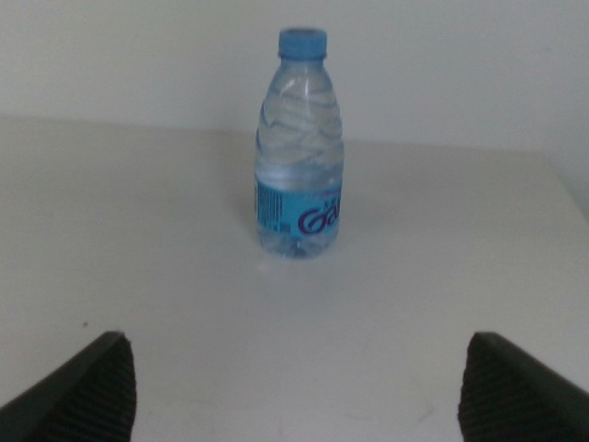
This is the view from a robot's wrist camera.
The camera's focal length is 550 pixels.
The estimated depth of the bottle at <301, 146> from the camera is 378 mm.
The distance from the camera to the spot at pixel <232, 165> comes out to 569 mm.
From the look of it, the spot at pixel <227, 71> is 612 mm from the camera.
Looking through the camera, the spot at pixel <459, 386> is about 327 mm away.
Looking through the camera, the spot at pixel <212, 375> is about 326 mm away.
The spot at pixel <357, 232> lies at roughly 467 mm from the camera.
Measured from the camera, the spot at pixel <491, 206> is 513 mm away.
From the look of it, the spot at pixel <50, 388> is 89 mm from the camera.
